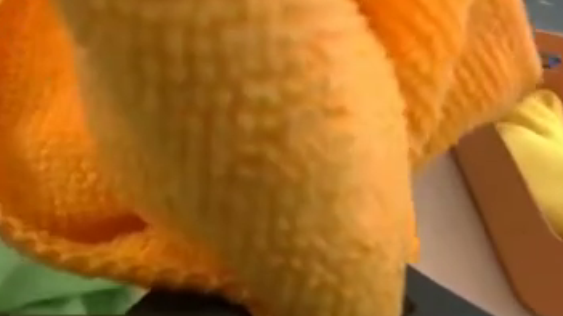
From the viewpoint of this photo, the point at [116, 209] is 7.8cm away.
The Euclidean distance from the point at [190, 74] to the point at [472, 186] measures 50.4cm.
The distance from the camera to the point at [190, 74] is 5.4cm.
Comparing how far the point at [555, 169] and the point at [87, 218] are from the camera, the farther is the point at [555, 169].
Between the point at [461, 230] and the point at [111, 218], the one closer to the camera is the point at [111, 218].
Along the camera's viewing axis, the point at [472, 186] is 52.0cm out.
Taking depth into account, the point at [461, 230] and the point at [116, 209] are 45.7cm apart.
